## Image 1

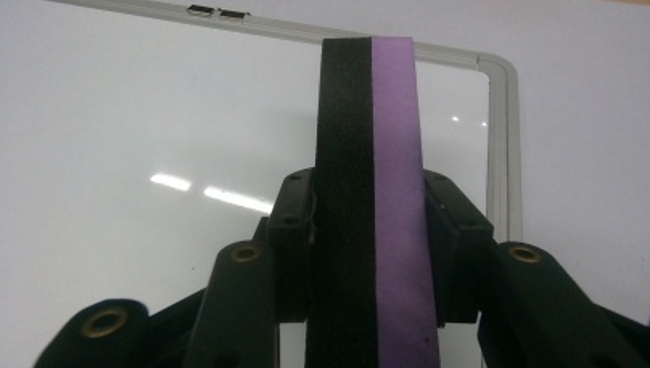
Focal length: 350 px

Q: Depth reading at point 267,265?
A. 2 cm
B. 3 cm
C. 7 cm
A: C
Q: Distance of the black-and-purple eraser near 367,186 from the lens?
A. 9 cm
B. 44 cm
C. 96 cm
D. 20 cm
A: A
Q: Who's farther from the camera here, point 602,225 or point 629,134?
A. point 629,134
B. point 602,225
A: A
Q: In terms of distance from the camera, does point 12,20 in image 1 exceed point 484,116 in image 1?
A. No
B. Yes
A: B
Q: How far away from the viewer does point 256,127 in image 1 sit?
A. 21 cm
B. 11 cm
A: A
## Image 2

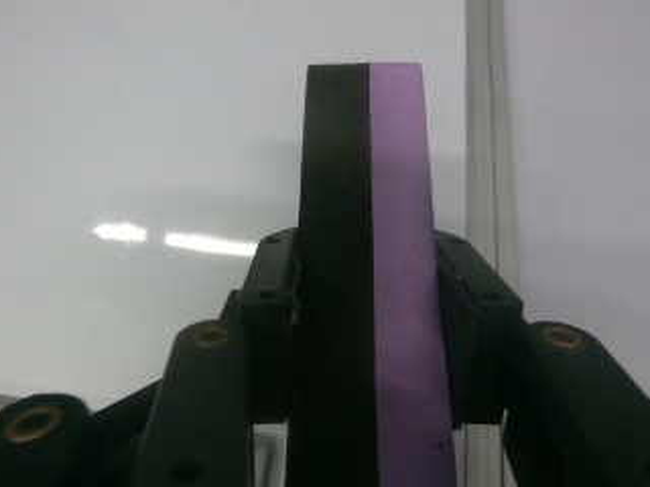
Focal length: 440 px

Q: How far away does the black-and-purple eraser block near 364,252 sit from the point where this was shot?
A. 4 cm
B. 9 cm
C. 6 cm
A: B
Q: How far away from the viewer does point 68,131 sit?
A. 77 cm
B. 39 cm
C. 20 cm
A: C
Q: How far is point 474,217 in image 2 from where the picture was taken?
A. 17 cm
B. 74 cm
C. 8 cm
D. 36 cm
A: A
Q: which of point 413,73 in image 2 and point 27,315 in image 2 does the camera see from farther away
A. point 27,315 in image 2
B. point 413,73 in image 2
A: A
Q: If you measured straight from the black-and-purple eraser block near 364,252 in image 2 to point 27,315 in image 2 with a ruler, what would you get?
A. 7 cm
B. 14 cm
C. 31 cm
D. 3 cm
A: B
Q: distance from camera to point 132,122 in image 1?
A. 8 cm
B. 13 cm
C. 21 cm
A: C
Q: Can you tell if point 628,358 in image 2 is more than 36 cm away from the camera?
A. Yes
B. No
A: B
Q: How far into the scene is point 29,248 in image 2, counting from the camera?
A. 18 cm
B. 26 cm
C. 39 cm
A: A
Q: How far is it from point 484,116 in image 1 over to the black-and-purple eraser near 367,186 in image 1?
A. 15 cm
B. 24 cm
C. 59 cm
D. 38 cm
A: A
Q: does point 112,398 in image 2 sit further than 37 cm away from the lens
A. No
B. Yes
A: A
